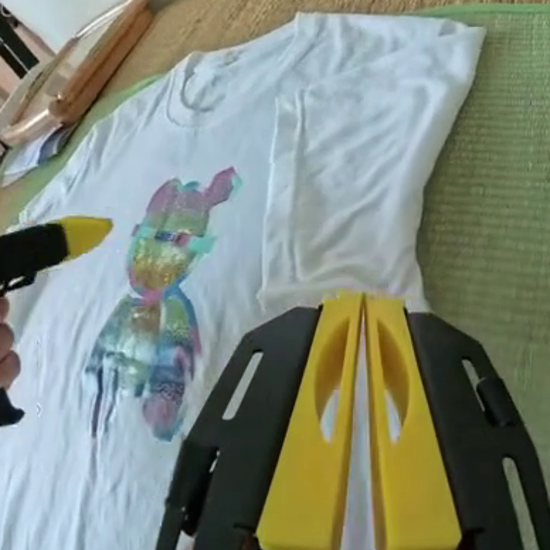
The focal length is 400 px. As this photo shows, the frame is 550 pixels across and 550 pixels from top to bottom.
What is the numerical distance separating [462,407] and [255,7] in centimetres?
57.2

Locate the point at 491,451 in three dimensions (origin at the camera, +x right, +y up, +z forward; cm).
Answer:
(4.0, -3.4, 6.3)

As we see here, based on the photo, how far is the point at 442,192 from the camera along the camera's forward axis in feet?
0.742

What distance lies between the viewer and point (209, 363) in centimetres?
27.0

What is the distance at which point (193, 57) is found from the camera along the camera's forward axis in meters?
0.478

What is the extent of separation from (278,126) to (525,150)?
201mm

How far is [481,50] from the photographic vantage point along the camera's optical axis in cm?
25.8

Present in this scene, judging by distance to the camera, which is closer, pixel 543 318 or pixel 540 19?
pixel 543 318

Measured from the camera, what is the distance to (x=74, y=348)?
379 mm

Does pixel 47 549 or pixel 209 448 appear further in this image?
pixel 47 549

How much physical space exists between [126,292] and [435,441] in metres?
0.335

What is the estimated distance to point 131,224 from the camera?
0.401 meters

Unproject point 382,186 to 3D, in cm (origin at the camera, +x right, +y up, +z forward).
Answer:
(6.8, 5.9, 25.1)

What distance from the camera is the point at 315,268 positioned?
0.828 ft

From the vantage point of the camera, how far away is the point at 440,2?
307mm

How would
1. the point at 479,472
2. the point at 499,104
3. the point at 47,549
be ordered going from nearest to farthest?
the point at 479,472, the point at 499,104, the point at 47,549

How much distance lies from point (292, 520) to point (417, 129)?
26.0cm

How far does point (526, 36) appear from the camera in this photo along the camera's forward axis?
24.0 cm

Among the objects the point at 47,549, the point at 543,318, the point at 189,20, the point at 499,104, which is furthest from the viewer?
the point at 189,20

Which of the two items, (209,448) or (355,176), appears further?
(355,176)

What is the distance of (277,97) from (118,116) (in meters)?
0.299

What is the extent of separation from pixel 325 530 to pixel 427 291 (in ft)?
0.564

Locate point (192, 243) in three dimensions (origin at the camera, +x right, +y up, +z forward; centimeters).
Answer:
(-6.9, 2.7, 33.3)
